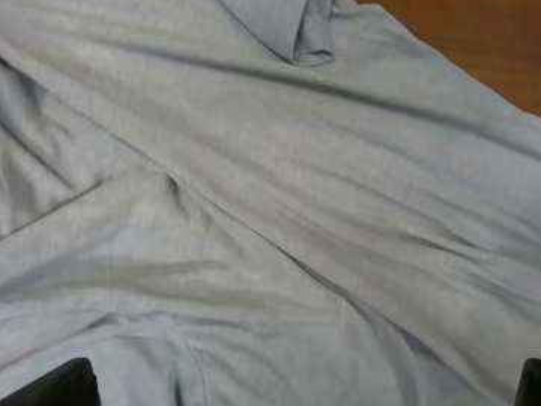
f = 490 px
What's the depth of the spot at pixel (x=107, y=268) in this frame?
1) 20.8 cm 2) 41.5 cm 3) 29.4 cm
3)
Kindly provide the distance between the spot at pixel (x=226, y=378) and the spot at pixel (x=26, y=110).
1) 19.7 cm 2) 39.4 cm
1)
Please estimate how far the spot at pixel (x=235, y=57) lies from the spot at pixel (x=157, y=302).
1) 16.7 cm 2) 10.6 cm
1)
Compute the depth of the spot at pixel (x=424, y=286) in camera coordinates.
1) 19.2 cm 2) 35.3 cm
2)
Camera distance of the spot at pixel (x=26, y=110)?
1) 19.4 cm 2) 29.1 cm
2)
